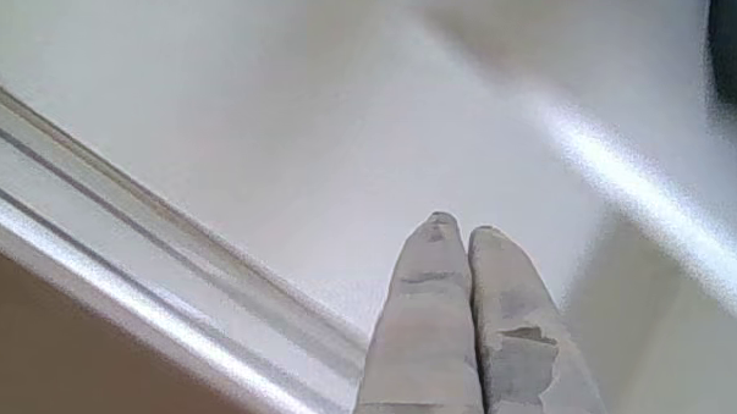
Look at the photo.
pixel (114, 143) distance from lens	68.2 cm
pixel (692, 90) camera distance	33.6 cm
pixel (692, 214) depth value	32.0 cm
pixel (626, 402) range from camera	75.3 cm
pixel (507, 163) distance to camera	83.4 cm
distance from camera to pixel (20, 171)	65.1 cm
